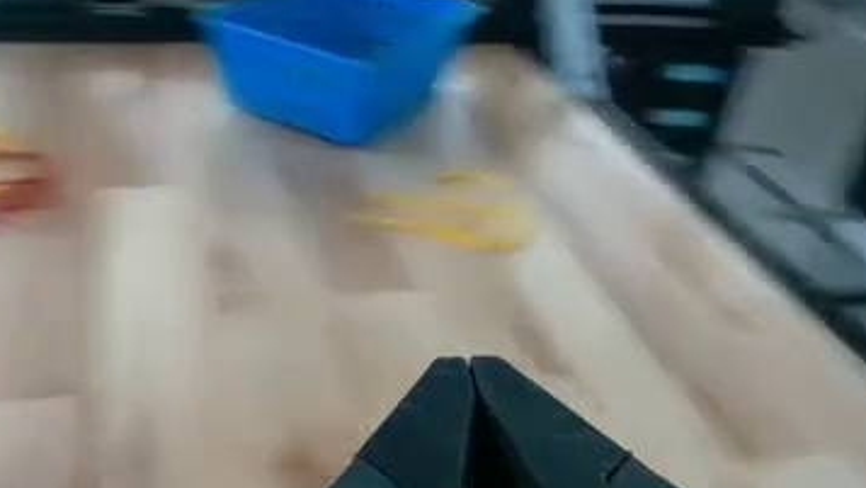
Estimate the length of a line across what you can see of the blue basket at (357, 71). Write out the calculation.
Physical span ≈ 14.2 cm
Edges: (207, 28), (435, 77)
Span in pixels = √((435 - 207)² + (77 - 28)²) = 233 px
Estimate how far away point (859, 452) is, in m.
0.298
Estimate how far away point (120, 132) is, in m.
0.442
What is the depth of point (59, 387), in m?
0.280
